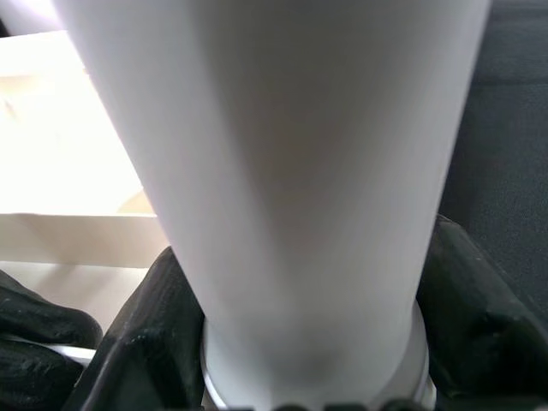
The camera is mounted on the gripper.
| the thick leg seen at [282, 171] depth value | 4.8 cm |
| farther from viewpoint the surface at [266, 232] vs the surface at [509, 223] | the surface at [509, 223] |
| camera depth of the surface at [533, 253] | 19.2 cm |
